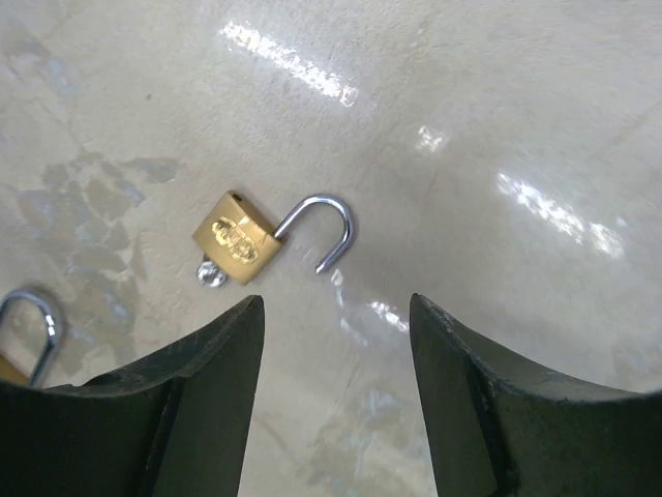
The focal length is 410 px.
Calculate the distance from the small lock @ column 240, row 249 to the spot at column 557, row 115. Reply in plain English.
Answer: The small lock @ column 240, row 249 and the spot at column 557, row 115 sit about 14.8 centimetres from each other.
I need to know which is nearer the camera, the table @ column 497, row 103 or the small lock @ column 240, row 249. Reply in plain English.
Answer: Measured from the camera, the closer of the table @ column 497, row 103 and the small lock @ column 240, row 249 is the table.
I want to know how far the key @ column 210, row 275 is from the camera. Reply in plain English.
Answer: Measured from the camera, the key @ column 210, row 275 is 21.6 centimetres away.
